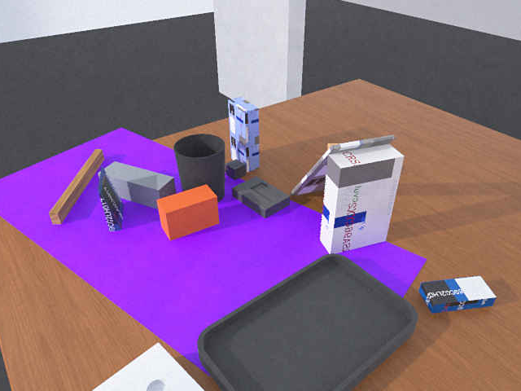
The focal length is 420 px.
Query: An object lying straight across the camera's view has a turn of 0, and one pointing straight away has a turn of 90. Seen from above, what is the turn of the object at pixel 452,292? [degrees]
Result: 7 deg
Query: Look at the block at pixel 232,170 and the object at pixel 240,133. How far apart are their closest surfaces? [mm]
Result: 8 millimeters
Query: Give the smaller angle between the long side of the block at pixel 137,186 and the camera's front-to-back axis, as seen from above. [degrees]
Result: 65 deg
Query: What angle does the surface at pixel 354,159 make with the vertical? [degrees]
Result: 90 deg
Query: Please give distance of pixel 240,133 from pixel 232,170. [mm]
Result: 60 millimeters
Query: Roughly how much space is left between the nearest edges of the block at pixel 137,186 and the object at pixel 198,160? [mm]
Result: 8 millimeters
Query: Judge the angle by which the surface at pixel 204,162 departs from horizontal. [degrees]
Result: 87 deg
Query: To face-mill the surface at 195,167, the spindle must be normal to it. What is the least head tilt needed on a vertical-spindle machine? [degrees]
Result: 87 deg
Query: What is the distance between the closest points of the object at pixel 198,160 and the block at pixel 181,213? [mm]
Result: 9 millimeters
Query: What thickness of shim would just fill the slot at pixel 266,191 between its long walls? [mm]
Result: 24 millimeters
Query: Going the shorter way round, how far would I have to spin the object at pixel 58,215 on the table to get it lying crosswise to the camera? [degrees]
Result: 88 deg
